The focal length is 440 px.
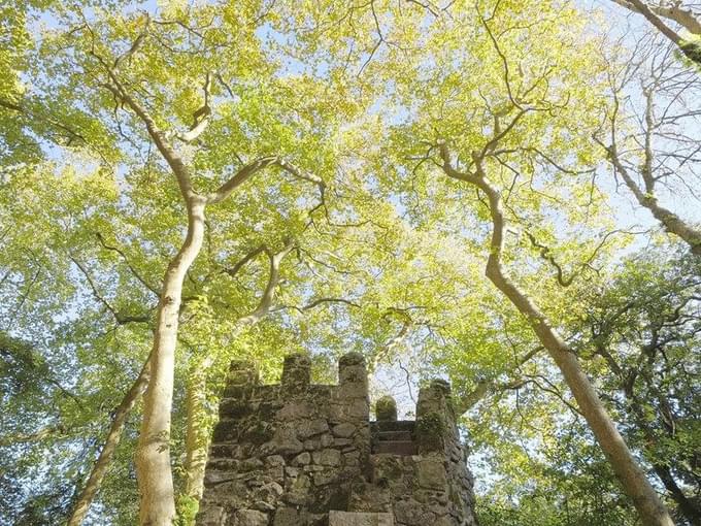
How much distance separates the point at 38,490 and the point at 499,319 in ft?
52.7

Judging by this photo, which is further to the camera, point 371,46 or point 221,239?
point 221,239

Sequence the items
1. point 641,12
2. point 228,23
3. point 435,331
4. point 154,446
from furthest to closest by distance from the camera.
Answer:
point 435,331 → point 228,23 → point 641,12 → point 154,446

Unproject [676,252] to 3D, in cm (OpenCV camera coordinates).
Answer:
(769, -25, 1027)

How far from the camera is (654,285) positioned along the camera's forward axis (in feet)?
29.6

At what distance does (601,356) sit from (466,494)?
6.08m

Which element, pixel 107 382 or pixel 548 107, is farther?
pixel 107 382

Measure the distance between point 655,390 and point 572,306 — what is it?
2220mm

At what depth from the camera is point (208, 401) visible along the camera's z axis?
7.65 meters

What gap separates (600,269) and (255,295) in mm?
10072

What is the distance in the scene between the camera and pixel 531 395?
1129 cm

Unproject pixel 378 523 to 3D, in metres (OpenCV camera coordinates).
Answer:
(0.27, 2.47, 4.14)

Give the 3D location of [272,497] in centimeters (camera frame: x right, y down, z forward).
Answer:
(-83, 251, 466)

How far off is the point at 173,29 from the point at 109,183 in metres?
5.11

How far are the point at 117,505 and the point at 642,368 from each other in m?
16.3

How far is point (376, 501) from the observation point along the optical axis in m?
4.39

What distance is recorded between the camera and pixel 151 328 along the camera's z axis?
40.0ft

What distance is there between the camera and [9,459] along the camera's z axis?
14.3 metres

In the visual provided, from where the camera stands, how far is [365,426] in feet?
16.2

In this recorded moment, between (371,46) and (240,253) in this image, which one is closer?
(371,46)

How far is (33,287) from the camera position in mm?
16312

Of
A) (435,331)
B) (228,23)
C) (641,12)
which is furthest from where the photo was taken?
(435,331)

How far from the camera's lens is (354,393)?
16.8 ft
